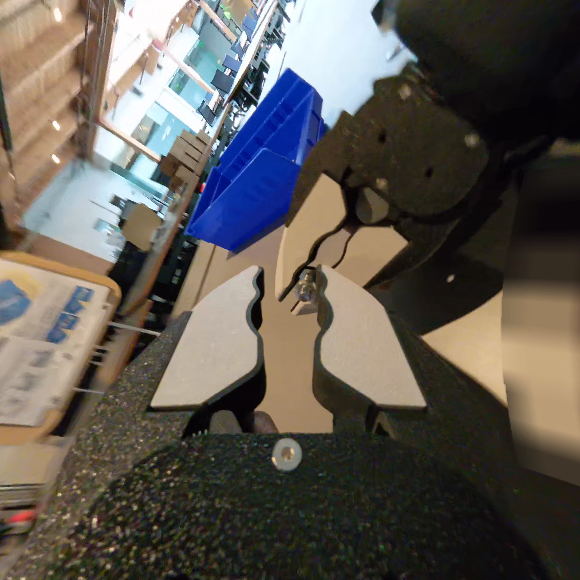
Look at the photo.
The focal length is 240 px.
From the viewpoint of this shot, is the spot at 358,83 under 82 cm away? yep
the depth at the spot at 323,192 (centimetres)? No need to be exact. About 15 cm from the camera.
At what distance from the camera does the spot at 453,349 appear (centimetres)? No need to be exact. 16 cm, roughly.
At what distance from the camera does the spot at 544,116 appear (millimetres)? That's 120 mm.
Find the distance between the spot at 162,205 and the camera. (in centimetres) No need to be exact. It's roughly 410 cm from the lens.
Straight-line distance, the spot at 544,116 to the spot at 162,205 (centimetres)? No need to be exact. Somewhere around 478 cm.
